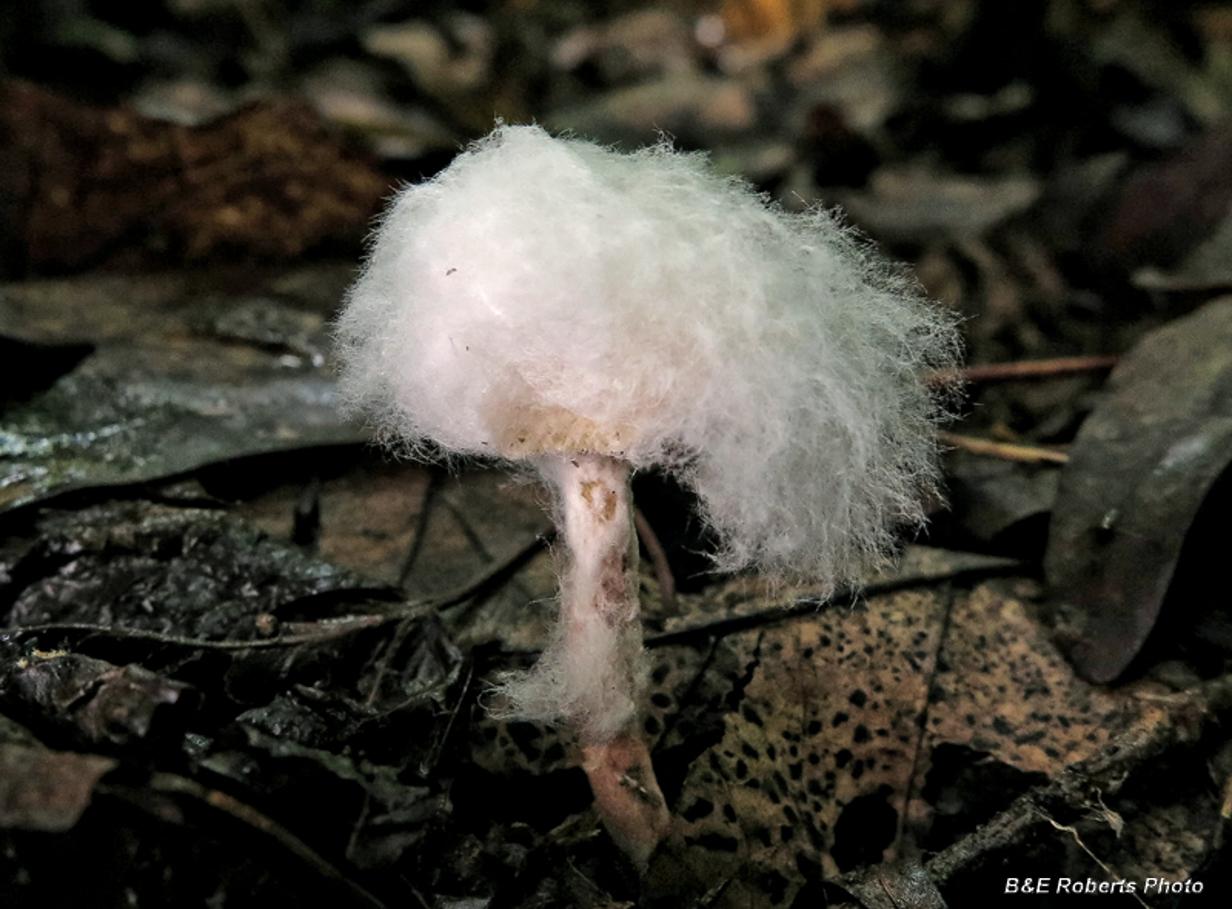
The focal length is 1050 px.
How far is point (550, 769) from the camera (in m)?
0.08
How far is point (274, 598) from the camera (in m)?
0.09
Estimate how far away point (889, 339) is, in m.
0.08
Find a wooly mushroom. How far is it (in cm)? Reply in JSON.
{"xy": [646, 379], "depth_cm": 6.9}
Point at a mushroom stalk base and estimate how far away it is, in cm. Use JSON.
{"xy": [605, 646], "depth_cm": 7.8}
